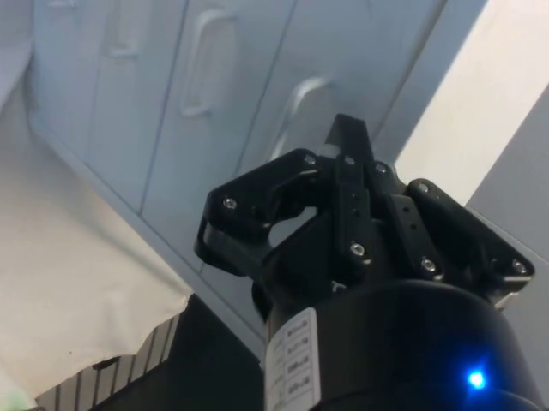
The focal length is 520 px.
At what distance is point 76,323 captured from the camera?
79.1 cm

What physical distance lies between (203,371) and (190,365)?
0.03m

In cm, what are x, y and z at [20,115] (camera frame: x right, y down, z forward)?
(-24.0, -9.4, 49.4)

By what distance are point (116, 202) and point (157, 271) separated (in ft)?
1.43

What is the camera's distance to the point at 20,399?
72.9 centimetres

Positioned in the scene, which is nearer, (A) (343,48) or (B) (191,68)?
(A) (343,48)

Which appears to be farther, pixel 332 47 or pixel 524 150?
pixel 524 150

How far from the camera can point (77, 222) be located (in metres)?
0.65

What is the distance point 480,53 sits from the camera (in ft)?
0.81

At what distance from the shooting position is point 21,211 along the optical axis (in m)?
0.57

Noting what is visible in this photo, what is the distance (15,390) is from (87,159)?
422mm

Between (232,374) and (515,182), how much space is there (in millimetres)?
715

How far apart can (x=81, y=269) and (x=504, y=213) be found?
0.81 m

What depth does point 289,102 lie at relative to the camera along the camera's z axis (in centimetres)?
29.1

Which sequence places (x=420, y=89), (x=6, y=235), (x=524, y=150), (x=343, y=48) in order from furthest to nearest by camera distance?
(x=524, y=150)
(x=6, y=235)
(x=343, y=48)
(x=420, y=89)

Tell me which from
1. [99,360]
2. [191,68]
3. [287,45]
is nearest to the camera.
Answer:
[287,45]

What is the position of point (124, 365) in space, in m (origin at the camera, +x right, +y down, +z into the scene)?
(-0.291, 0.290, 1.011)

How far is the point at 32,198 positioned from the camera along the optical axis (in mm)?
571

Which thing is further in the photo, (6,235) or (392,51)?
(6,235)

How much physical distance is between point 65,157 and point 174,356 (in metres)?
0.76

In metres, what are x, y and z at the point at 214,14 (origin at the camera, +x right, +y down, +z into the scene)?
(-0.036, -0.118, 0.308)

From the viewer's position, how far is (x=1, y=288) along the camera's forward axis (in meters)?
0.62

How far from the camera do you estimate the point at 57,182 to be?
22.92 inches
